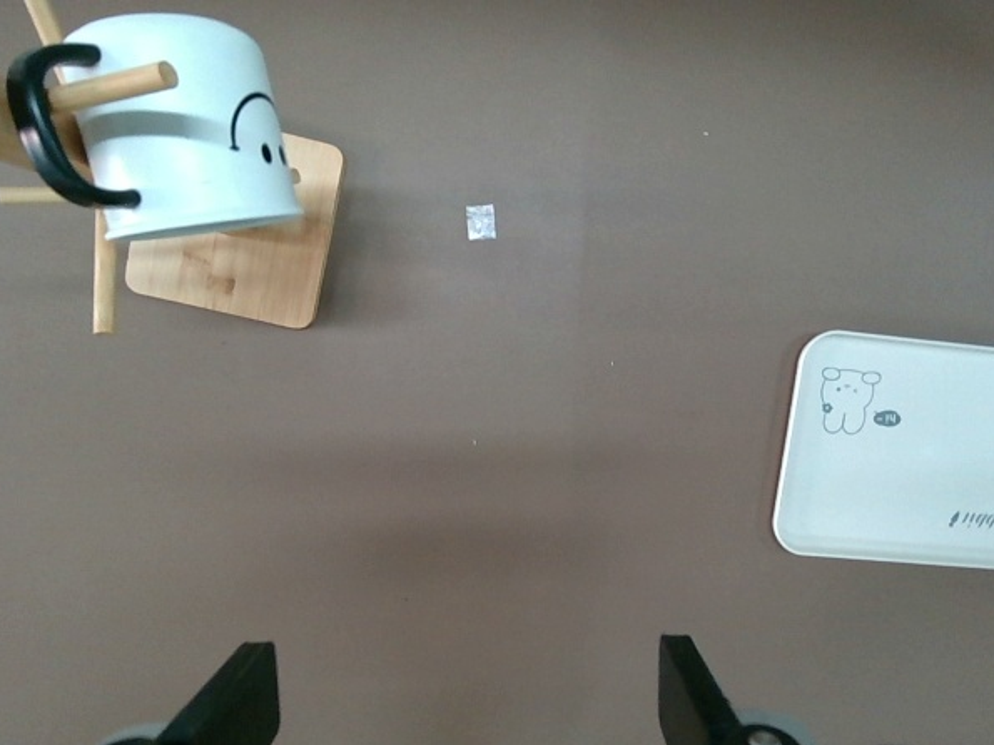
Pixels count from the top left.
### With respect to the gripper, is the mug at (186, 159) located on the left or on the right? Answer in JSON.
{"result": "left"}

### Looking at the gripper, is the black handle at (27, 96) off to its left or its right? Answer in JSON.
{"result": "left"}

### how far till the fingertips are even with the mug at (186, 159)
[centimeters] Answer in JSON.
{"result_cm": 13.3}

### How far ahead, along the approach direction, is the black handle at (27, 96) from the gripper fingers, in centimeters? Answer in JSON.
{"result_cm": 9.5}

